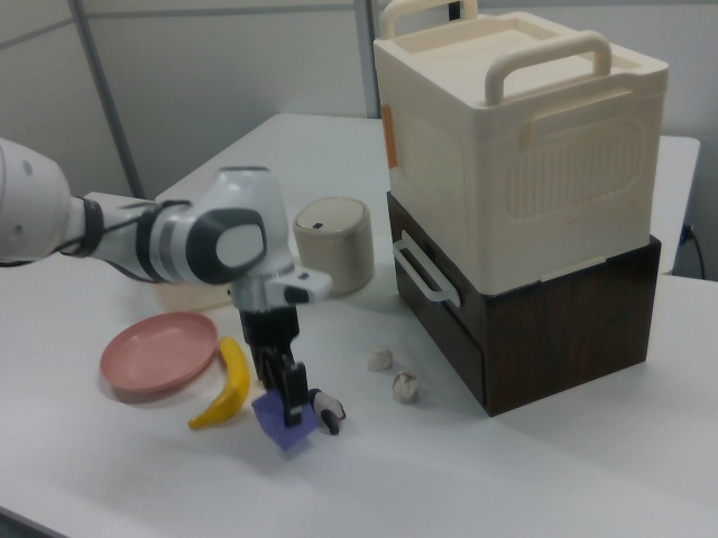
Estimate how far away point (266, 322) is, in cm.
86.3
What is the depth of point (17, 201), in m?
0.564
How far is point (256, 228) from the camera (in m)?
0.795
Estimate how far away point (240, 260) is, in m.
0.777
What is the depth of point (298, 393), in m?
0.901
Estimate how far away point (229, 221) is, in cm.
76.5
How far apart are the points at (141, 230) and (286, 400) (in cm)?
28.2
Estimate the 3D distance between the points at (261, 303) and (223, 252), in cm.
11.2
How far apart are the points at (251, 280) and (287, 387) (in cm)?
14.3
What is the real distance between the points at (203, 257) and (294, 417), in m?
0.274
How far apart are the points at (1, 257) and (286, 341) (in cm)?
37.8
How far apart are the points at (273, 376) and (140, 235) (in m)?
0.250
